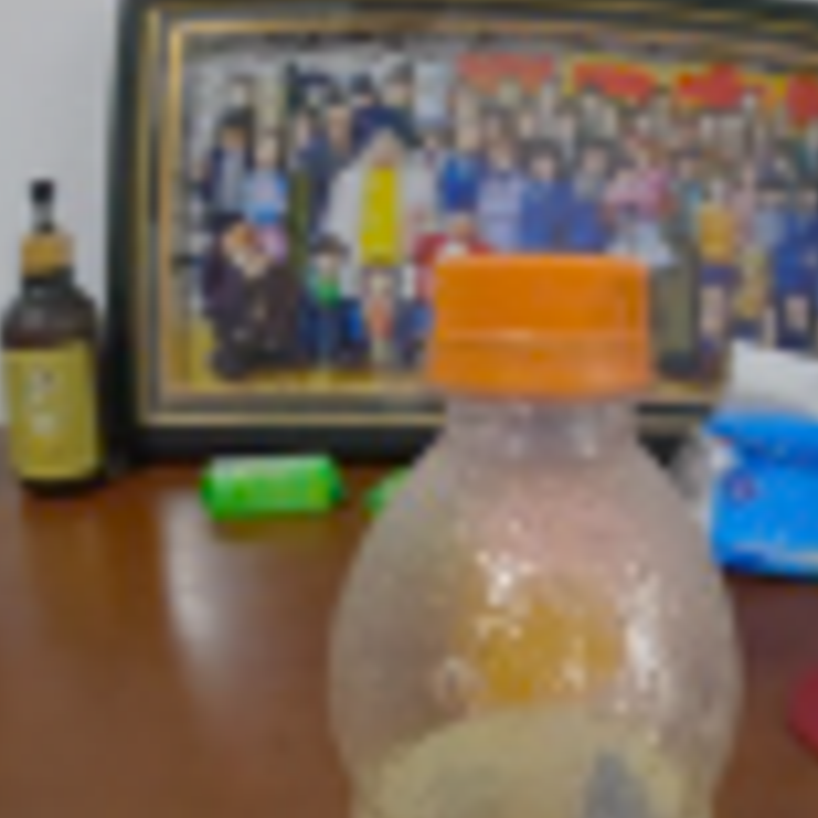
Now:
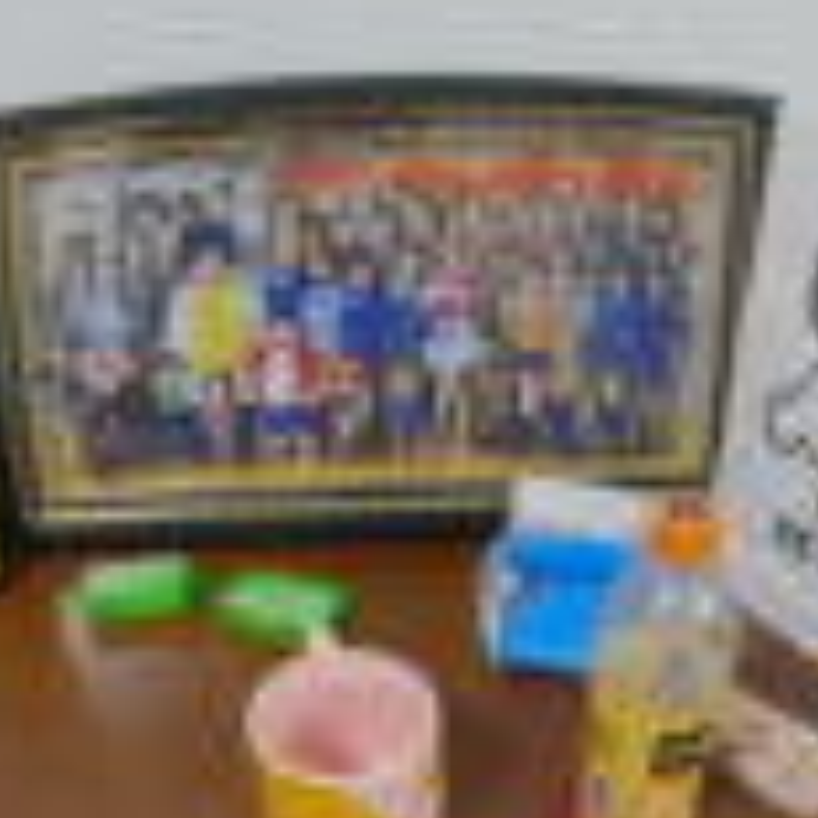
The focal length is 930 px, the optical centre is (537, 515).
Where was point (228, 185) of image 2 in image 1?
[407, 71]
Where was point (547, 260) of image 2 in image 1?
[734, 170]
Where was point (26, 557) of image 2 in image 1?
[134, 460]
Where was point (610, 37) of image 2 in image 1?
out of view
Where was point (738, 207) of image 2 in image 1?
out of view
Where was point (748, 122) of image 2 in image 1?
out of view
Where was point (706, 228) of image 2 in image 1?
out of view
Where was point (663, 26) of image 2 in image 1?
out of view
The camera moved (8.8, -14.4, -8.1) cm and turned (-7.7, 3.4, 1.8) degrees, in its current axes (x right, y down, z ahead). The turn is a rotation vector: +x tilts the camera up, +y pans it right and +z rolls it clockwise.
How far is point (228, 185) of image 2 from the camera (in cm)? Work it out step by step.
In image 1: (407, 71)
Lens distortion: too large to triangulate
Depth by eye ≈ 61.9 cm
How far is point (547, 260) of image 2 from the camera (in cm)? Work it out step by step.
In image 1: (734, 170)
Lens distortion: too large to triangulate
Depth by eye ≈ 68.1 cm
